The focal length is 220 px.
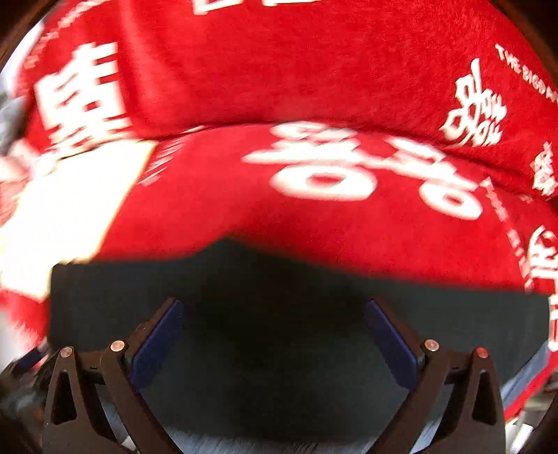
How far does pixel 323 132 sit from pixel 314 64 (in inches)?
4.65

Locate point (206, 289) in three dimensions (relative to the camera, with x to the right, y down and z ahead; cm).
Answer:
(-5.2, 4.0, 15.8)

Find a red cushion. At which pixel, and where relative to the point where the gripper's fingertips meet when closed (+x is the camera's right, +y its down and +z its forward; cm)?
(296, 63), offset (3.2, -28.6, 10.3)

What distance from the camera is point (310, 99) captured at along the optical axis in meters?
0.28

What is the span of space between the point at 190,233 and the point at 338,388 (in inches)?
7.76

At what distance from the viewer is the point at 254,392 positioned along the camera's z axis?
4.84 inches

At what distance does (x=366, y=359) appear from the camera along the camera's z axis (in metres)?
0.13

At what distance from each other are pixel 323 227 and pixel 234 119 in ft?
0.87

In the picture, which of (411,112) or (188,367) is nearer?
(188,367)

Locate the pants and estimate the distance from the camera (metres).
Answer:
[279, 314], 0.148 metres

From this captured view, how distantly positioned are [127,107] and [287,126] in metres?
0.34

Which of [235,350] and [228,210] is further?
[228,210]

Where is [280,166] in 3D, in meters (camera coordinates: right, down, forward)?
(0.009, -0.092, 0.268)

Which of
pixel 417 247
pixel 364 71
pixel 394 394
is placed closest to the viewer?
pixel 394 394

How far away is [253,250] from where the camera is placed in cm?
17.1

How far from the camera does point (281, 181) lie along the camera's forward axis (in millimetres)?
250

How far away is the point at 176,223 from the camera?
0.739 feet

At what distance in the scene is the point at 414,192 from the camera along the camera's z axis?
9.07 inches

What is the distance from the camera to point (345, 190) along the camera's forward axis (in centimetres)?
23.5
